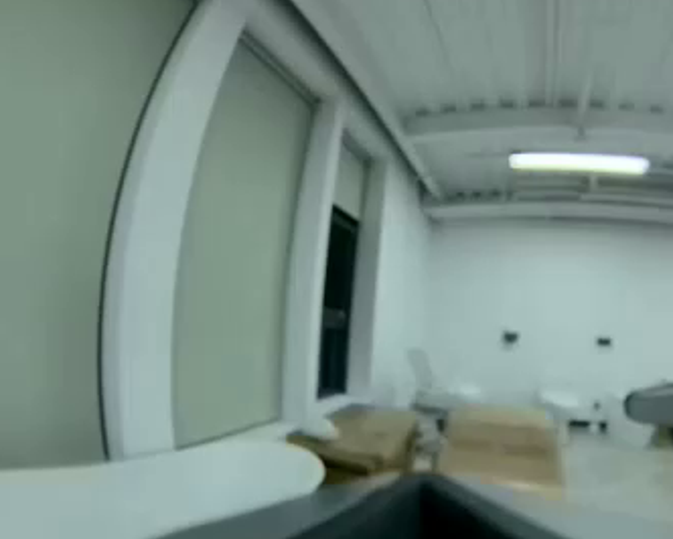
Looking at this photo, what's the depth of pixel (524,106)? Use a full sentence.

Looking through the camera, pixel (524,106) is about 2018mm away.

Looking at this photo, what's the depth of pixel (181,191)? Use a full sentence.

Looking through the camera, pixel (181,191) is about 1193mm away.

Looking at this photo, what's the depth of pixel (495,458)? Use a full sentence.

Looking through the camera, pixel (495,458) is about 995mm away.

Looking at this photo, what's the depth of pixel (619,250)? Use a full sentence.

Looking through the camera, pixel (619,250) is about 2558mm away.

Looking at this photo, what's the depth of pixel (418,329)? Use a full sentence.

Looking through the camera, pixel (418,329) is about 3372mm away.

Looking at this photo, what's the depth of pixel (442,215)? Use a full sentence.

Looking through the camera, pixel (442,215) is about 3527mm away.

